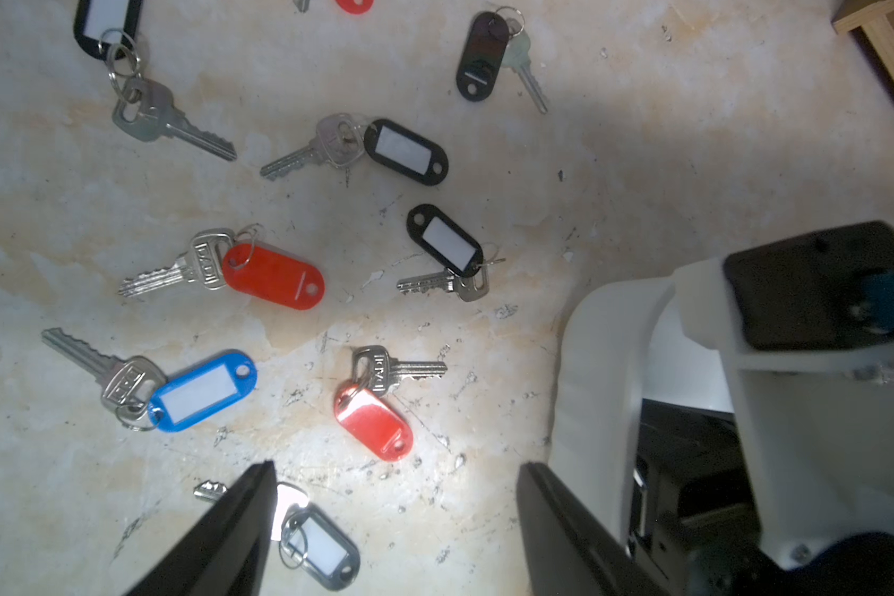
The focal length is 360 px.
Does the robot need to move its hand up or down, as its camera sees things, to point at the small silver metal key at (160, 121)? Up
The black-tagged key at (401, 150): does the gripper go up or down in its camera picture to point straight at it? Up
With respect to the gripper, is the small silver metal key at (160, 121) located on the left or on the right? Left
How far ahead, along the approach direction, is the blue tag at (203, 391) from the gripper fingers, in metres? 0.064 meters
